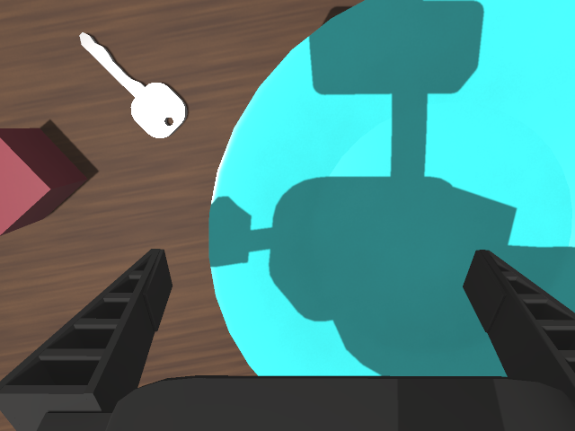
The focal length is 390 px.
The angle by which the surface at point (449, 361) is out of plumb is 70°.
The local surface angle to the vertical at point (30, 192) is 90°.
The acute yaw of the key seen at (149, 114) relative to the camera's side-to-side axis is 46°.
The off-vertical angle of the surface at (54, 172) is 0°.
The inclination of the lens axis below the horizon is 77°.
